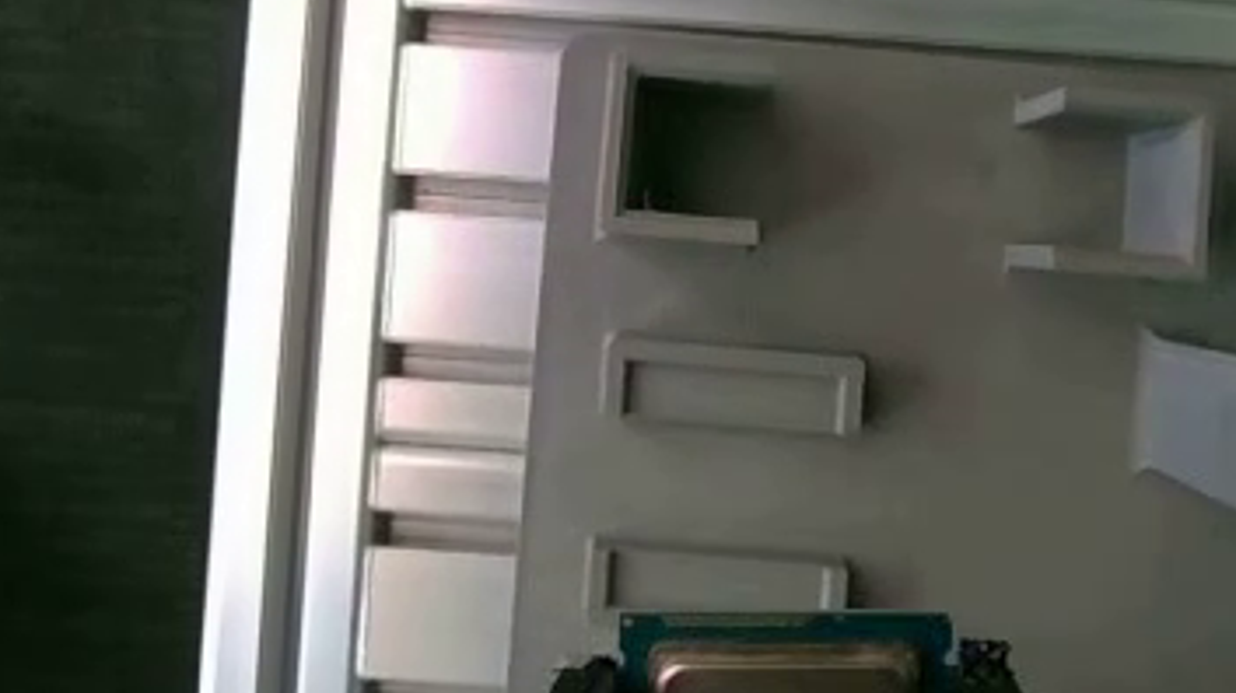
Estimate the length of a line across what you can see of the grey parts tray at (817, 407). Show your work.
Actual span ≈ 14.3 cm
Edges: (1021, 665), (1062, 65)
Span in the image = √((1062 - 1021)² + (665 - 65)²) = 601 px
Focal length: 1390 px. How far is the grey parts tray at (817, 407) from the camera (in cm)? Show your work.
Depth = focal length × actual span / span in the image = 1390 × 14.3 / 601 = 33.1 cm
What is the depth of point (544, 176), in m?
0.33
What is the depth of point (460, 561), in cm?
32.9
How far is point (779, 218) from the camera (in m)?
0.33
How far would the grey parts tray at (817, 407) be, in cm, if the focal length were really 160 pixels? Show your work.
Depth = focal length × actual span / span in the image = 160 × 14.3 / 601 = 3.8 cm
